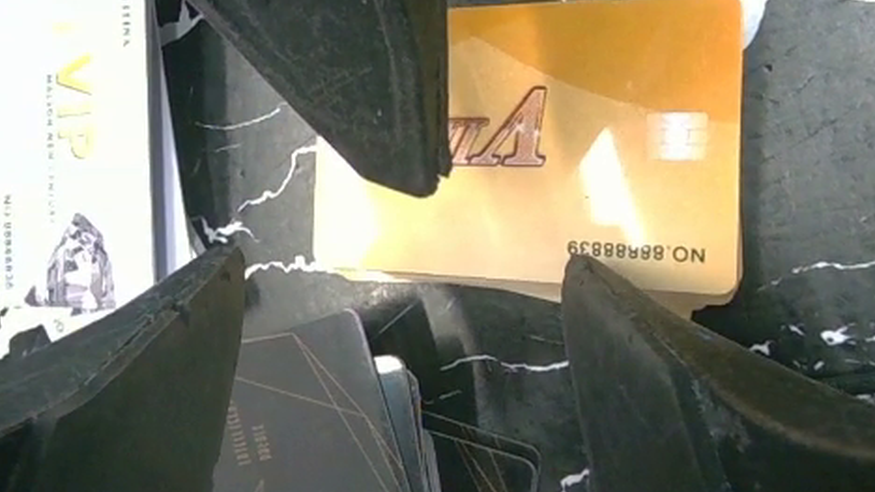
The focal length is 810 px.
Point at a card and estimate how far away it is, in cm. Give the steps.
Pixel: (593, 83)
Edge pixels: (526, 283), (529, 4)
Size in the image = √((529 − 526)² + (283 − 4)²) = 279 px
Physical size ≈ 5.4 cm
Depth = focal length × physical size / size in the image = 810 × 5.4 / 279 = 15.7 cm
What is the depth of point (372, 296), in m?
0.190
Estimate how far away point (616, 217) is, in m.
0.150
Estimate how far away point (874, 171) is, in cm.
15.0
